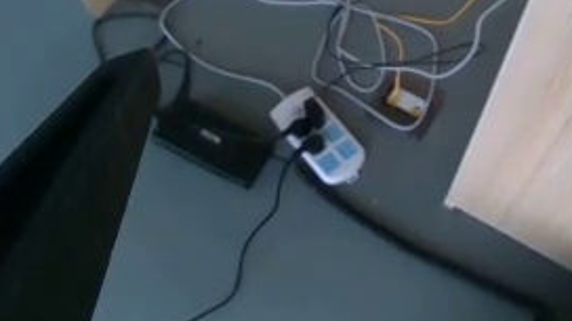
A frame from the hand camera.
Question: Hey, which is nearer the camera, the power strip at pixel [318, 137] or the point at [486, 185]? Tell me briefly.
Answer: The point at [486, 185], by the look of it.

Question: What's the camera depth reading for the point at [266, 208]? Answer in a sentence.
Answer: It's 111.7 cm away.

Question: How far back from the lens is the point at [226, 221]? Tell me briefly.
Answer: Around 111.4 cm.

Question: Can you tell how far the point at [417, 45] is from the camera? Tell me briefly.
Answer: Maybe 118.0 cm.

